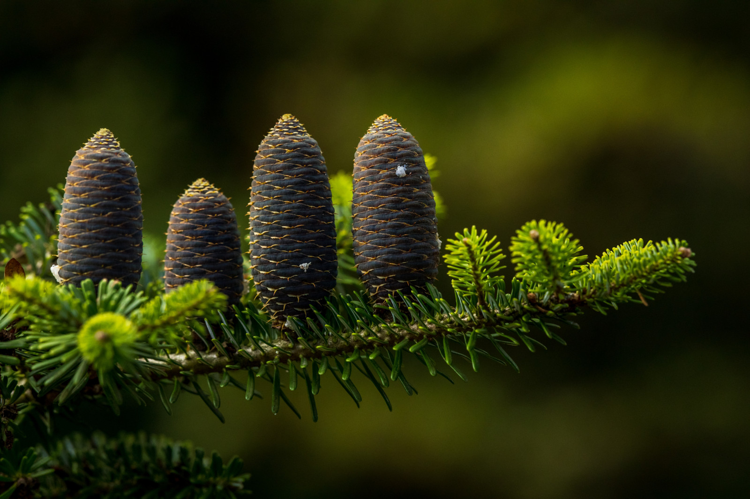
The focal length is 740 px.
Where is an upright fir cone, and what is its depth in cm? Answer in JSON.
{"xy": [292, 223], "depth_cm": 23.6}
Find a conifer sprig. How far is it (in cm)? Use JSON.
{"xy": [632, 272], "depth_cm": 20.7}
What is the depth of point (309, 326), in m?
0.24
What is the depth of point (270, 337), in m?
0.25
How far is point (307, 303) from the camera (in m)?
0.24
